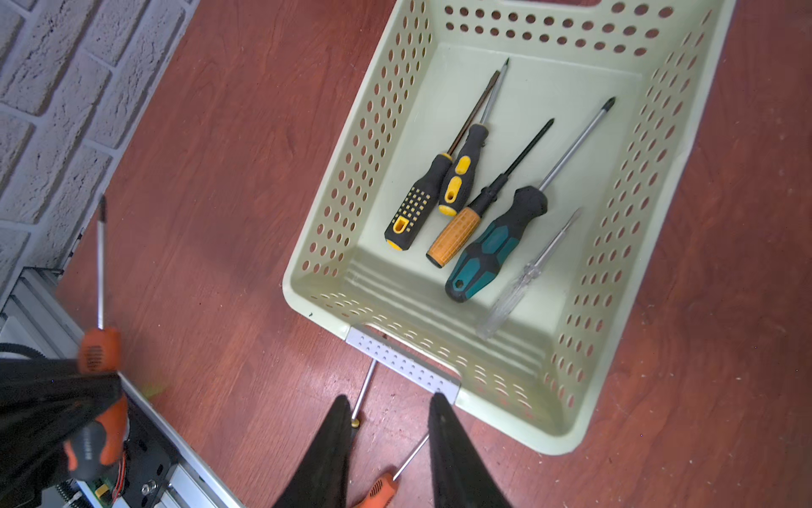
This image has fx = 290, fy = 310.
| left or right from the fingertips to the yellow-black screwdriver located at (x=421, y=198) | right |
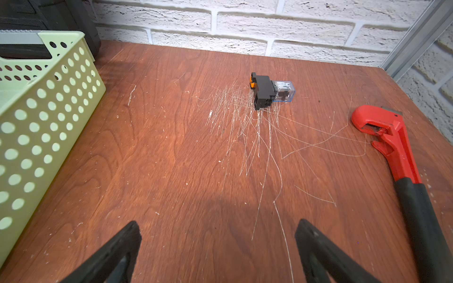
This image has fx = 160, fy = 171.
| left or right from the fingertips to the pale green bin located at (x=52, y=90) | left |
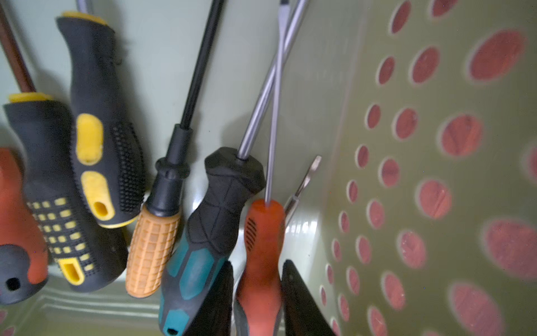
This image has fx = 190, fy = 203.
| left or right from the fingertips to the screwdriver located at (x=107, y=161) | left |
